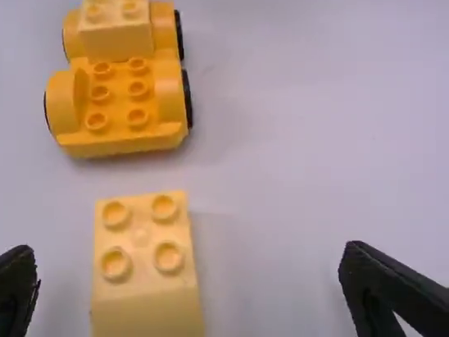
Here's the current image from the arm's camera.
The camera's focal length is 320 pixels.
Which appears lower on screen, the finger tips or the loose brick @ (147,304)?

In the frame, the loose brick @ (147,304) appears lower than the finger tips.

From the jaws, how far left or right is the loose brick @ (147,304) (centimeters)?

It comes to 1.2 cm left.

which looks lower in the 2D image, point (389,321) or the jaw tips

Point (389,321) is lower in the 2D image.

